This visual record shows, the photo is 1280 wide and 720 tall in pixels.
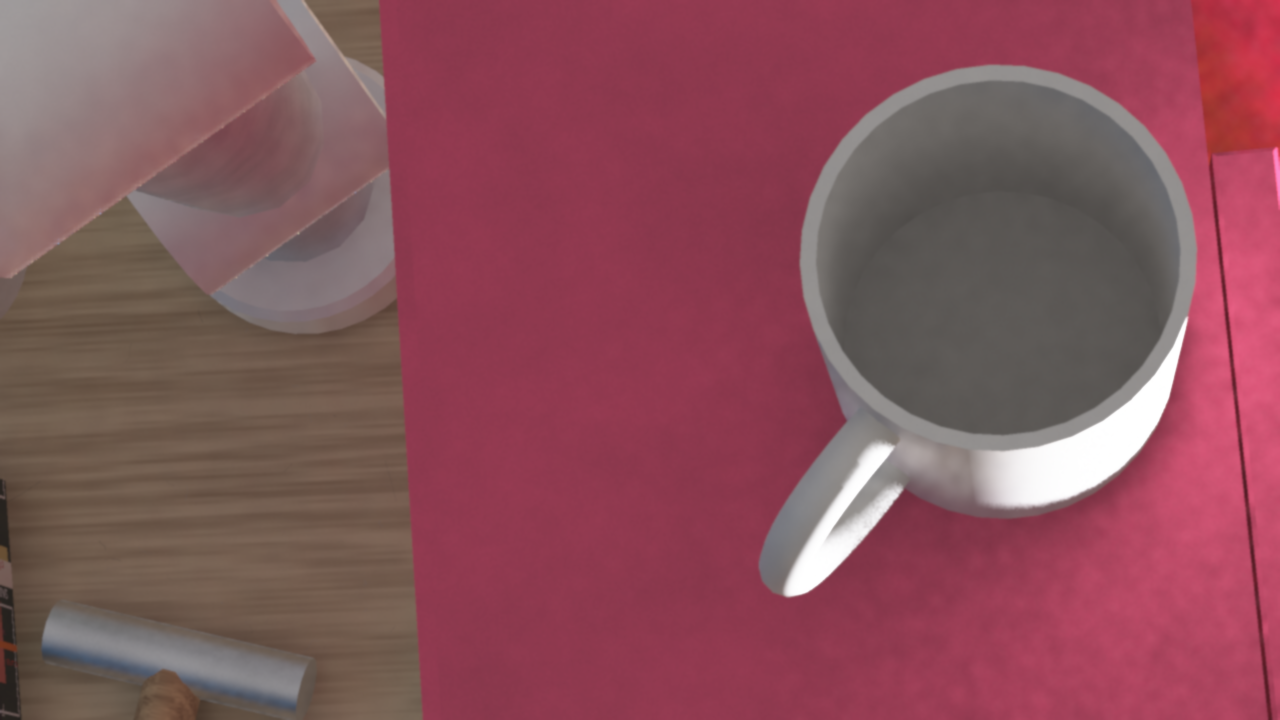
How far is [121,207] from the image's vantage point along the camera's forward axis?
142.6cm

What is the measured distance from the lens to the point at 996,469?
2.097 ft

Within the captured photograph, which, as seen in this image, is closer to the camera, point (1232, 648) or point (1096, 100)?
point (1096, 100)

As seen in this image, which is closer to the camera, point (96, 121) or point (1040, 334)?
point (1040, 334)

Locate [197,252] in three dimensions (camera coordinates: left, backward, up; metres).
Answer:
(0.168, -1.267, 0.041)

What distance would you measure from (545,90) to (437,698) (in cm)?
13.6

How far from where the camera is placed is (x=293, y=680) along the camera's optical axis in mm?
1355

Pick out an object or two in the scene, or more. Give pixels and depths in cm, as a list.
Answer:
- hammer (178,664): 136.1 cm

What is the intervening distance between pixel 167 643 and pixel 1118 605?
725 mm

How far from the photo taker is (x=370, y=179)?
1295 mm

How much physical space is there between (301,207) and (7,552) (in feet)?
0.754

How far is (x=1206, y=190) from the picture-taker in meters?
0.718

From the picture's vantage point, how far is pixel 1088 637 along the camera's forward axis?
27.75 inches

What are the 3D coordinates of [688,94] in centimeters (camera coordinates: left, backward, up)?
(-1.1, -73.5, 5.9)

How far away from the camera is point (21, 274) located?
4.664 feet

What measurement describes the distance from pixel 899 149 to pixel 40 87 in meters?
0.243

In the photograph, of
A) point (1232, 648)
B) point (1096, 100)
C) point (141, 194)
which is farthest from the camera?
point (141, 194)

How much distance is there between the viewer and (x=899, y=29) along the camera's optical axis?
2.403 ft
